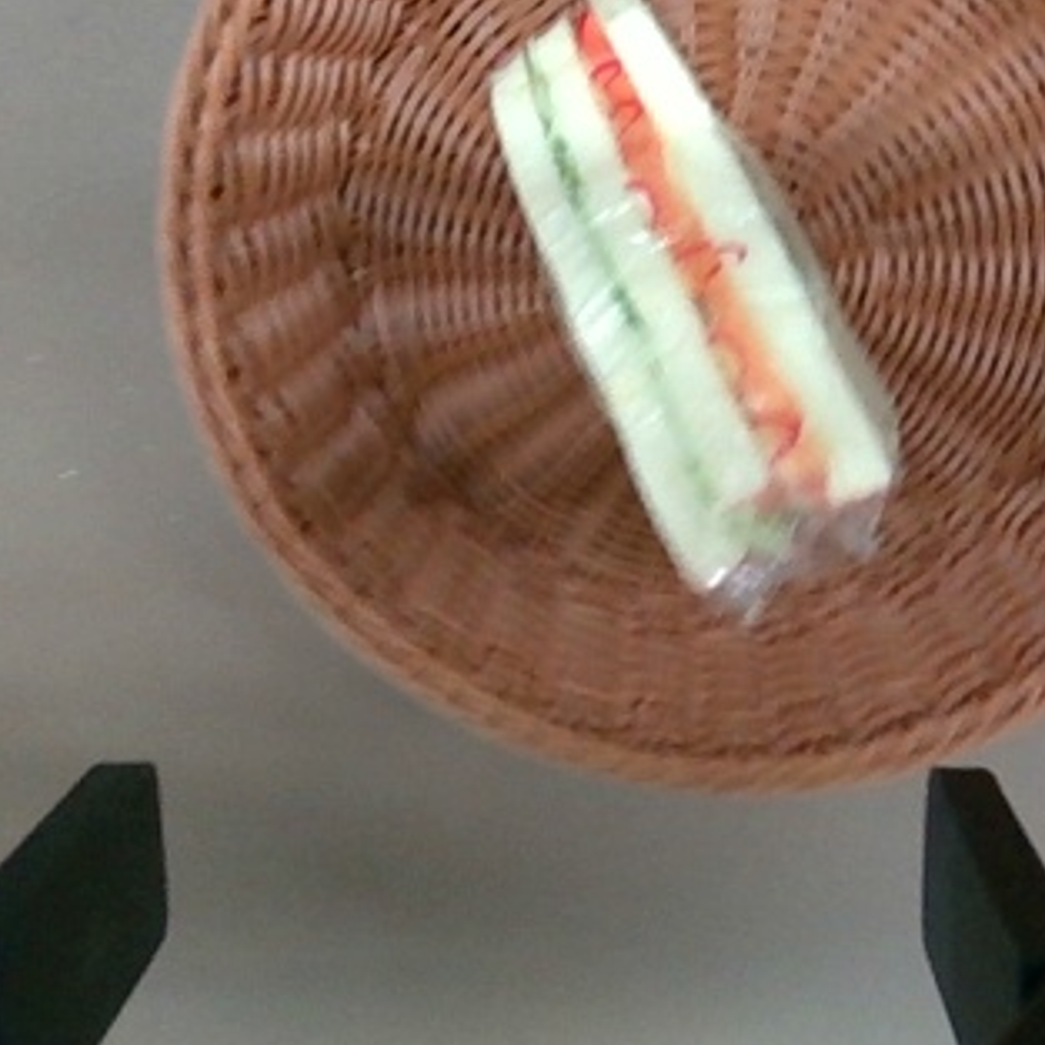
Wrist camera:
* **the sandwich grasp width (cm):** 5.5
